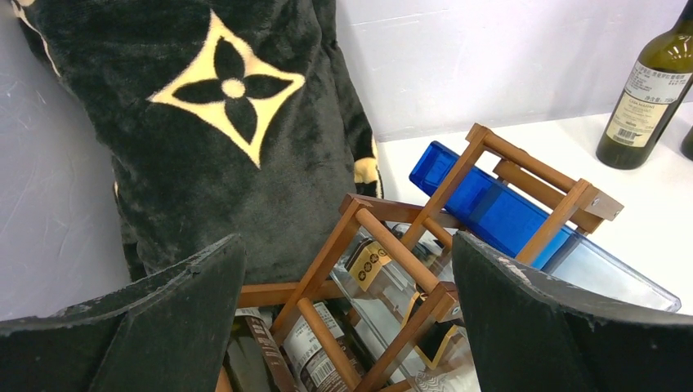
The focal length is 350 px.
What distance separates the spot at (495, 113) from the camera? Say it as you would aloud. Seventy-three centimetres.
Of the spot at (536, 154) and the spot at (100, 203), which sits deeper in the scene? The spot at (536, 154).
How much farther from the camera is the spot at (628, 293) than the spot at (97, 350)? Say it as you would aloud. Twenty-four centimetres.
